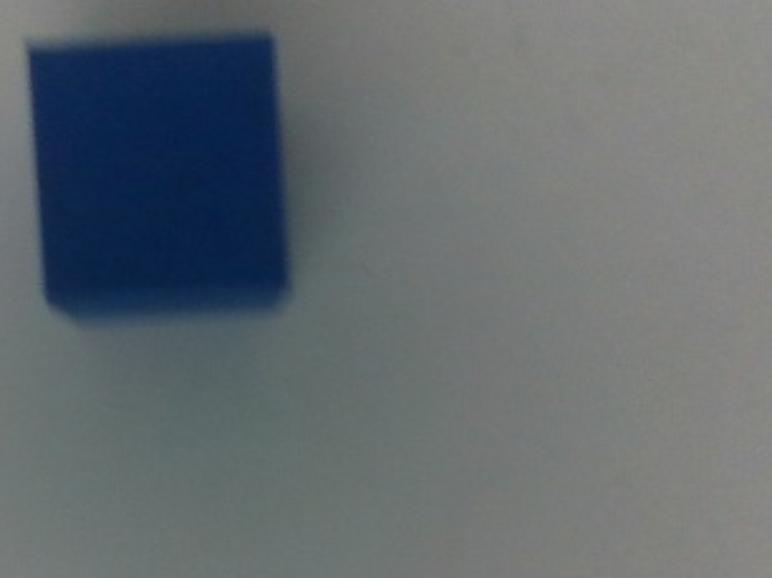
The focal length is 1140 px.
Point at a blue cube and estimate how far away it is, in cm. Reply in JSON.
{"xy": [160, 172], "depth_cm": 22.7}
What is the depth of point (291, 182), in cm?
27.8
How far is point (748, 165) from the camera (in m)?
0.276
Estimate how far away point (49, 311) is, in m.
0.279
